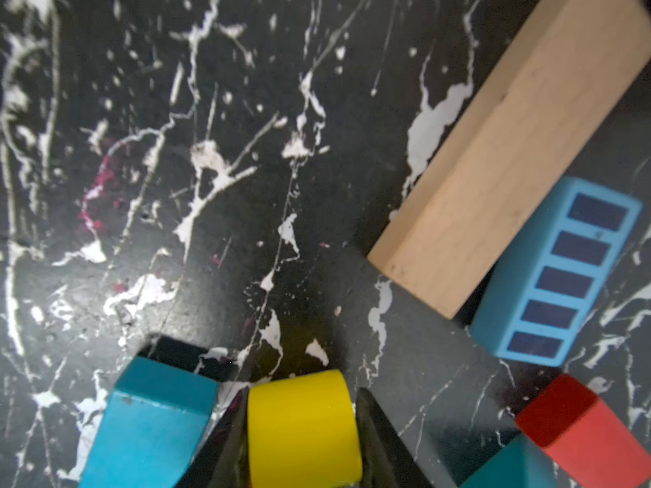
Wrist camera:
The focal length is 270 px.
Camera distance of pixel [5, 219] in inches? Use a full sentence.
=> Along the camera's viewing axis, pixel [5, 219] is 3 inches out.
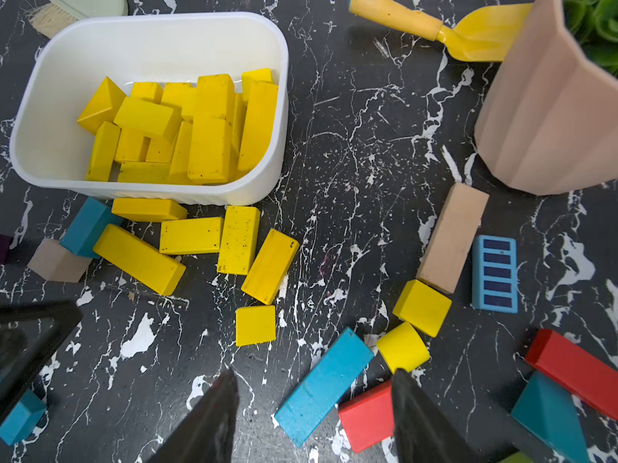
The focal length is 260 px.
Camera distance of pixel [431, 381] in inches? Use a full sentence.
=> Along the camera's viewing axis, pixel [431, 381] is 8 inches out.
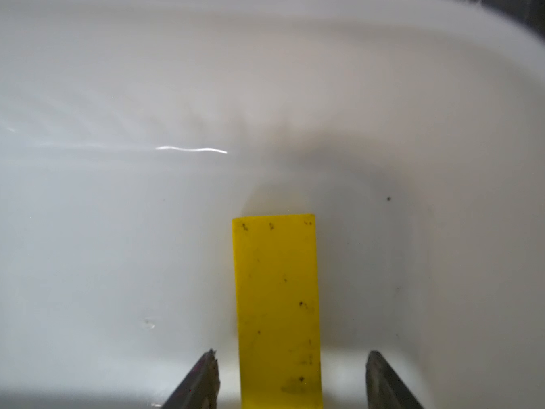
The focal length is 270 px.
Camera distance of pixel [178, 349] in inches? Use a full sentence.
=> Along the camera's viewing axis, pixel [178, 349] is 4 inches out.
